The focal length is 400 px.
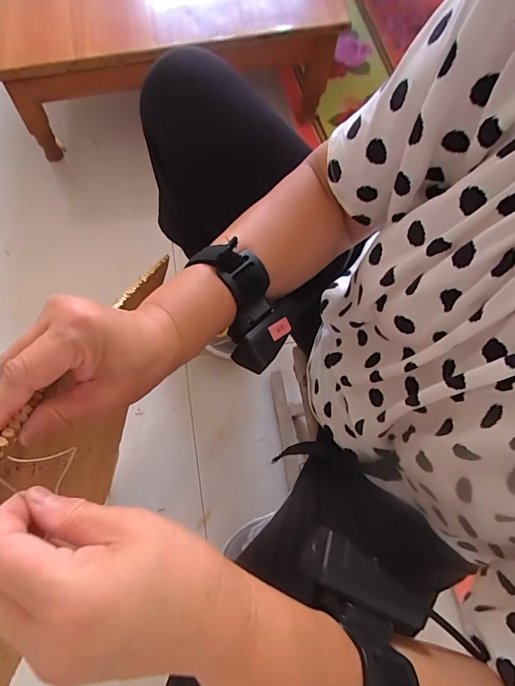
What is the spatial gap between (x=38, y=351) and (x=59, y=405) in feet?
0.126

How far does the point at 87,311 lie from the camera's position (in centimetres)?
21.3

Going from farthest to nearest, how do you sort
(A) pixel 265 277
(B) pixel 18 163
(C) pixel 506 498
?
(B) pixel 18 163, (A) pixel 265 277, (C) pixel 506 498

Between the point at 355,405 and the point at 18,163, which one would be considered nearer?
the point at 355,405

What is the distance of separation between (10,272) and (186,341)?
3.386 ft

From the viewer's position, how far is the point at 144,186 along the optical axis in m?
1.165

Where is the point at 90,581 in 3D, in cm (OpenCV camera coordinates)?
(-6.6, 9.5, 14.1)

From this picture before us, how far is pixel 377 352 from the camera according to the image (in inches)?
14.55

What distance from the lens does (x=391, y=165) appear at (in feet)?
1.009

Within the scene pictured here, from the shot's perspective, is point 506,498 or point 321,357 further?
point 321,357

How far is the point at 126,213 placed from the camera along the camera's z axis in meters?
1.217

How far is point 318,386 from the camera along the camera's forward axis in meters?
0.448

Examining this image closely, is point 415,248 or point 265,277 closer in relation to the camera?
point 415,248

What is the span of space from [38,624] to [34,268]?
116.9 centimetres

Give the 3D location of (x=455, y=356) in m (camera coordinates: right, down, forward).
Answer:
(0.126, 0.011, 0.277)

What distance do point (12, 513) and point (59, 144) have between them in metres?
1.034

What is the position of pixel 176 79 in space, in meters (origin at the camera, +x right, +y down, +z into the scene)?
(-0.089, -0.274, 0.436)

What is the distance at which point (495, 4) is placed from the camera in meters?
0.225

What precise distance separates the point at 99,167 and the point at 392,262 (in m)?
0.996

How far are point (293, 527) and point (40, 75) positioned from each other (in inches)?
36.43

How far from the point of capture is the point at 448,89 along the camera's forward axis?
252mm

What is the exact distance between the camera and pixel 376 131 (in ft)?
0.977

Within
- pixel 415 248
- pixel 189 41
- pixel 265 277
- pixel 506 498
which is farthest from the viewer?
pixel 189 41
